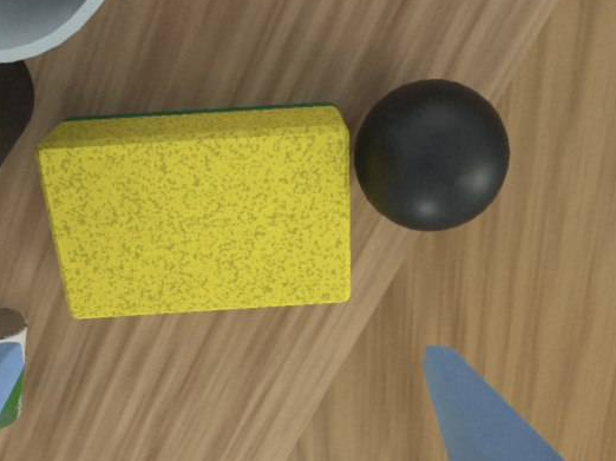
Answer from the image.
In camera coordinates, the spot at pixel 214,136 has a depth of 22.5 centimeters.
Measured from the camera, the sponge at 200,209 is 23.4 centimeters away.
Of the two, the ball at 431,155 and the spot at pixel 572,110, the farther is the spot at pixel 572,110.
